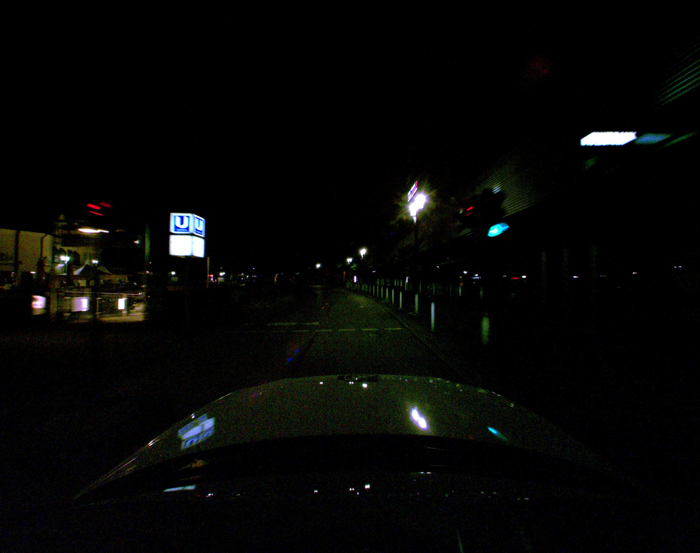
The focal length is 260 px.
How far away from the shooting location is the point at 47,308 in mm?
9199

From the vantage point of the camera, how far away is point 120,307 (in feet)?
42.7

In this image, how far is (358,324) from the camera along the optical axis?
8660mm

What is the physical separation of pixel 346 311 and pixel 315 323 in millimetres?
3489

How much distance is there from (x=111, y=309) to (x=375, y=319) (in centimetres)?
1296

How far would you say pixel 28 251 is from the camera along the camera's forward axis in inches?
1125

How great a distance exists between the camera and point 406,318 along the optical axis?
9.56 meters

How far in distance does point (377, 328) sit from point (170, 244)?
7.53 m

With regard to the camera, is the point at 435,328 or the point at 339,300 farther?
the point at 339,300

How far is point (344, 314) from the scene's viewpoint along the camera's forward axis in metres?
11.5

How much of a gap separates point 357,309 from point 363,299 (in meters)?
6.22

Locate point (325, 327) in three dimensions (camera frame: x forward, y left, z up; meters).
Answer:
(8.42, 0.95, -1.65)

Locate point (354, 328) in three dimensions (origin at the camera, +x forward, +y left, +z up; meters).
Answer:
(8.09, -0.01, -1.63)

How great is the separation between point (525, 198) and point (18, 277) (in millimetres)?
55100

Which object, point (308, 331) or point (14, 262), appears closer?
point (308, 331)

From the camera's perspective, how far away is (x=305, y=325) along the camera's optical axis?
8851 millimetres

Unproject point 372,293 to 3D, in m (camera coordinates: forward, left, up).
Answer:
(23.98, -1.63, -1.72)

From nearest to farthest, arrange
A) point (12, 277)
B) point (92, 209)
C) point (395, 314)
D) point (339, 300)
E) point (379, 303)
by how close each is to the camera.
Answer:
point (92, 209), point (395, 314), point (379, 303), point (339, 300), point (12, 277)

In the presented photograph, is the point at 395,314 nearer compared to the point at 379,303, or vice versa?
the point at 395,314

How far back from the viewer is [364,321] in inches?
369

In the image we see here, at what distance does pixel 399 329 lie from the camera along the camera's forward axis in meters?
7.75

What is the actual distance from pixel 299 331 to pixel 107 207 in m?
5.05

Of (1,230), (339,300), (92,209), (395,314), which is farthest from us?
(1,230)
